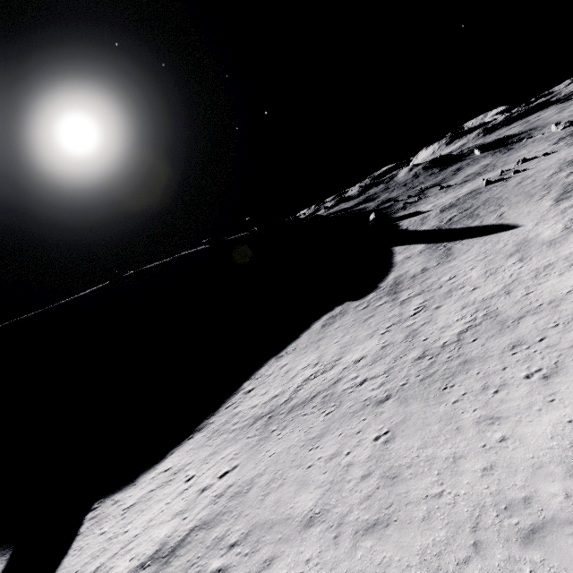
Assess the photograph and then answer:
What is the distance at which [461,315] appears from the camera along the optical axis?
19297 millimetres

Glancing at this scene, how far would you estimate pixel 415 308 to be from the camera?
2423cm

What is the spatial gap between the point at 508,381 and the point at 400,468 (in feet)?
19.0

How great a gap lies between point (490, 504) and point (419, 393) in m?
5.97

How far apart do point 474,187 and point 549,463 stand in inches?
2546

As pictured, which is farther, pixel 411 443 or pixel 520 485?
pixel 411 443

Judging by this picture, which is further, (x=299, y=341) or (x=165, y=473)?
(x=299, y=341)

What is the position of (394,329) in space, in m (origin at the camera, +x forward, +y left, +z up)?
(22.45, -8.46, -3.33)

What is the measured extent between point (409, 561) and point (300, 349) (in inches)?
827

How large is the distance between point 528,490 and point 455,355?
8.06 m

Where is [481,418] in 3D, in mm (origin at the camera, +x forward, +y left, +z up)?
(10766, -7317, -4962)

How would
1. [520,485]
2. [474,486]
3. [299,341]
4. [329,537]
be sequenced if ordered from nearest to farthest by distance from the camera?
[520,485]
[474,486]
[329,537]
[299,341]

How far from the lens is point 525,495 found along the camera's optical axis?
7.75 metres

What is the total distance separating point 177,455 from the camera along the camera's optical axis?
883 inches

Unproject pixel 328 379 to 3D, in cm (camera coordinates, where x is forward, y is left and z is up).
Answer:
(2022, -294, -654)

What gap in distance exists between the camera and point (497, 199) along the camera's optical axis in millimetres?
41125

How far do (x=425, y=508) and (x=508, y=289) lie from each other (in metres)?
16.6

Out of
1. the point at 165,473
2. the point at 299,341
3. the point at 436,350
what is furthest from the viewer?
the point at 299,341

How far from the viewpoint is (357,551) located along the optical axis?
8.58 meters

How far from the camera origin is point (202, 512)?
14.4 metres

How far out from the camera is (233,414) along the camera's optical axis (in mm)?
23672

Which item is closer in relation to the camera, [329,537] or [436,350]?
[329,537]

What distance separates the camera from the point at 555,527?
6.84 metres
